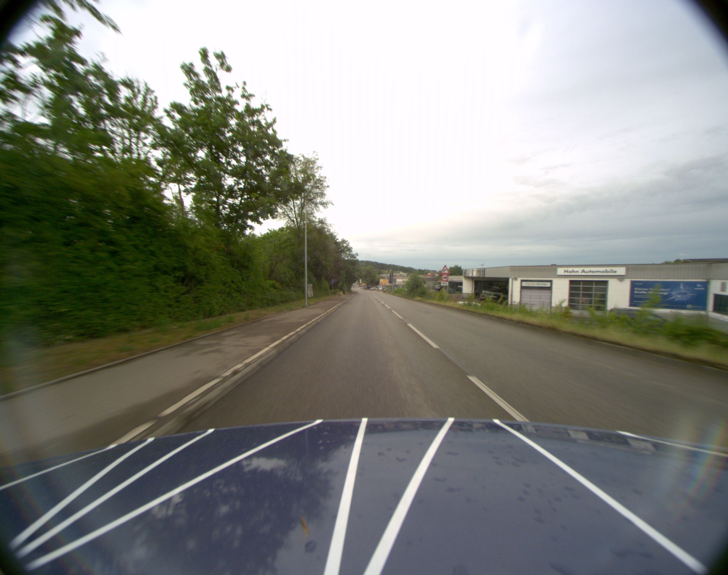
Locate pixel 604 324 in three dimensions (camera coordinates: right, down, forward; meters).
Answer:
(6.78, 0.98, 7.25)

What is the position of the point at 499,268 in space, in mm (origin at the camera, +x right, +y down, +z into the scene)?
(17813, -2932, 33991)

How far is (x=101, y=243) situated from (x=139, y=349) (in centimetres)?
283

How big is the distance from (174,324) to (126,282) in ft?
7.83

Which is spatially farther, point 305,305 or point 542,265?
point 542,265

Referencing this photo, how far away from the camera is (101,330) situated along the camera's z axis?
625 centimetres

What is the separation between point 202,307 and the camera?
10.1 m

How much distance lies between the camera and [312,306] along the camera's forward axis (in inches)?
806

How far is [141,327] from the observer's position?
24.2 ft

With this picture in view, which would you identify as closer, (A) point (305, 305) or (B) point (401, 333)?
(B) point (401, 333)

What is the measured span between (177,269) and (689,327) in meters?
13.8

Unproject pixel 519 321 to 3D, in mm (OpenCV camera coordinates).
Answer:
(5719, 1159, 9506)

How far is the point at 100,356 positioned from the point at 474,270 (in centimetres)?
4624

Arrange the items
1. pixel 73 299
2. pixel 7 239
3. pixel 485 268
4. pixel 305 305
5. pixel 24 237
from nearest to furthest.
pixel 7 239 → pixel 24 237 → pixel 73 299 → pixel 305 305 → pixel 485 268

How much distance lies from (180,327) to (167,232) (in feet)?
11.0

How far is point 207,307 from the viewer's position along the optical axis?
1055 cm

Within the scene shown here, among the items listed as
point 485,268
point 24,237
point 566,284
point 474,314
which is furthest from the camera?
point 485,268

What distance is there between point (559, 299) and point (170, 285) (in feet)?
112

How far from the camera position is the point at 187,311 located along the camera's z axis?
935 centimetres

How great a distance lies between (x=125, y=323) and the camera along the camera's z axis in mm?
6832

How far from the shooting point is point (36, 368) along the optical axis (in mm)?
4457

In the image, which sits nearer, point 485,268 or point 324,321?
point 324,321

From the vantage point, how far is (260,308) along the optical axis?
15635 millimetres
